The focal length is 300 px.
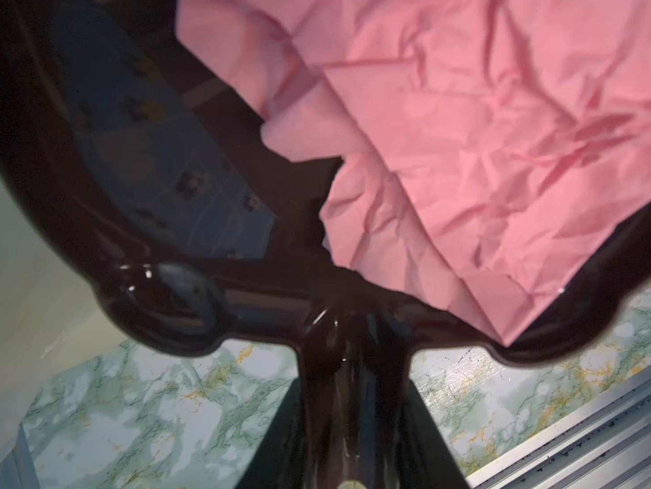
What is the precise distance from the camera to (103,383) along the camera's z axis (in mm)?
395

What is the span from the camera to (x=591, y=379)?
382 mm

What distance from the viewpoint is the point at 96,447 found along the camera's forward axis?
0.39 meters

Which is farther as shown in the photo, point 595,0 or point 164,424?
point 164,424

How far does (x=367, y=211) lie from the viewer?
0.07 m

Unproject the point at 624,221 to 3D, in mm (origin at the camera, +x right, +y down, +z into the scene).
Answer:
(72, -5, 66)

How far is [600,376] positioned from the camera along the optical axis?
15.02 inches

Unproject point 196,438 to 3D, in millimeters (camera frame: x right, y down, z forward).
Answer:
(-151, 214, 387)

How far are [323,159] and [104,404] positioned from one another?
1.507 ft

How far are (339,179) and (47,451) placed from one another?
0.51 meters

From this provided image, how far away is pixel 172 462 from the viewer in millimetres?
386

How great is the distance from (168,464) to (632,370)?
601 millimetres

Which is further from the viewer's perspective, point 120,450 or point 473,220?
point 120,450

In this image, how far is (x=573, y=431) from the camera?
14.94 inches

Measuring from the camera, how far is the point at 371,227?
0.07 meters

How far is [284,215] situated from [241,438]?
394mm

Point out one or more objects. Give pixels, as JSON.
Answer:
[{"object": "dustpan", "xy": [20, 135]}]

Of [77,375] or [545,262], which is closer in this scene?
[545,262]
